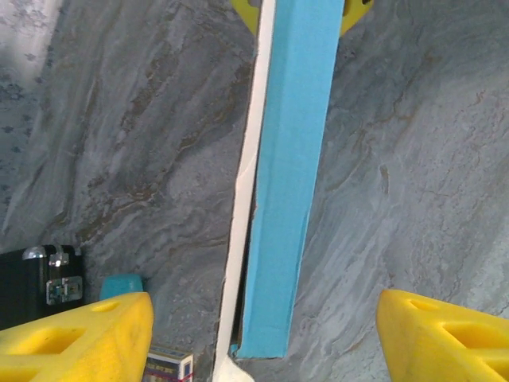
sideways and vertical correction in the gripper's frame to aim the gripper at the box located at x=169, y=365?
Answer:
It's 3.5 in to the left and 8.2 in down.
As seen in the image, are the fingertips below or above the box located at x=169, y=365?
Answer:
In the image, the fingertips are above the box located at x=169, y=365.
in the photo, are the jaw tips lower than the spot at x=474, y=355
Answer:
No.
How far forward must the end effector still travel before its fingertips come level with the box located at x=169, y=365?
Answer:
About 5.0 in.
